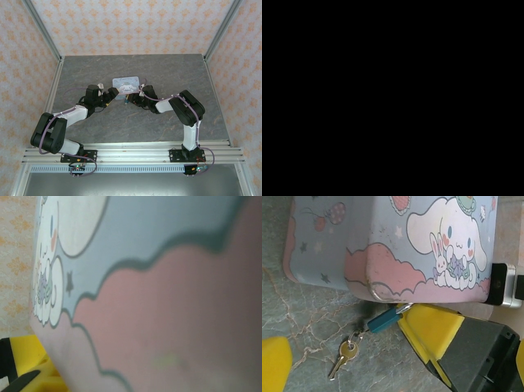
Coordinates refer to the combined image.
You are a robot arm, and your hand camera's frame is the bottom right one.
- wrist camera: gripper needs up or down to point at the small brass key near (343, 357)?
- Down
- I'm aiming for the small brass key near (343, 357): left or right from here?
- Left
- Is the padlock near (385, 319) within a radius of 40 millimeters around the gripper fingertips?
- Nope
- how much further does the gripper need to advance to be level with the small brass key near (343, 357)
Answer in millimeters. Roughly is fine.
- Roughly 62 millimeters
